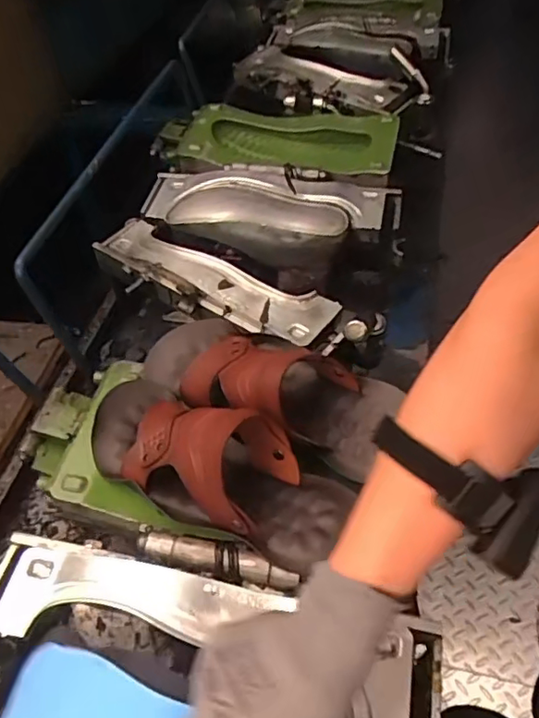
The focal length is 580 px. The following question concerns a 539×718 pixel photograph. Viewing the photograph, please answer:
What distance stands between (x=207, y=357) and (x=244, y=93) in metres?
0.881

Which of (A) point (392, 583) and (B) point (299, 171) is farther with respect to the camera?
(B) point (299, 171)

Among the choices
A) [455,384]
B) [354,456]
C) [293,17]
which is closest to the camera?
[455,384]

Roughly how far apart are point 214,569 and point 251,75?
107.7 centimetres

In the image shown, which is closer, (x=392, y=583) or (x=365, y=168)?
(x=392, y=583)

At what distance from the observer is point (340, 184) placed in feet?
2.793

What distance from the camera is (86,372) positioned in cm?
78.3

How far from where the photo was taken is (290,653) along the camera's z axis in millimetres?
348

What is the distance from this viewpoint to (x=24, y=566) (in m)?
0.504

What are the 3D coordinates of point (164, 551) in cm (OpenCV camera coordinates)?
(-8.9, 16.3, 48.9)

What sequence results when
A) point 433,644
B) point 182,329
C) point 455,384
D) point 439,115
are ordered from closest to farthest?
point 455,384 → point 433,644 → point 182,329 → point 439,115

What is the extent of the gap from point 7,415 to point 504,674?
3.443 ft

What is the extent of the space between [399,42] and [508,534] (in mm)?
1156

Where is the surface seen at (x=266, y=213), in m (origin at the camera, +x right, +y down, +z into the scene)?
(-0.004, -0.203, 0.811)

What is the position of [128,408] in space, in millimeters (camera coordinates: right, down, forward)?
(-142, 50, 577)

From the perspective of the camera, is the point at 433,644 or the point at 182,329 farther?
the point at 182,329

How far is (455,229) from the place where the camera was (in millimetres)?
1101

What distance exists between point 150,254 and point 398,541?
0.550 meters

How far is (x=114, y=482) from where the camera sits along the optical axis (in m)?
0.543

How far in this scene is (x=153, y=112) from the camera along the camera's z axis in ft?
5.244

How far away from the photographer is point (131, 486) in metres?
0.534

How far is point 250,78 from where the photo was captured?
1.233m

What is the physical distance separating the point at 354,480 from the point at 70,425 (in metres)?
0.291
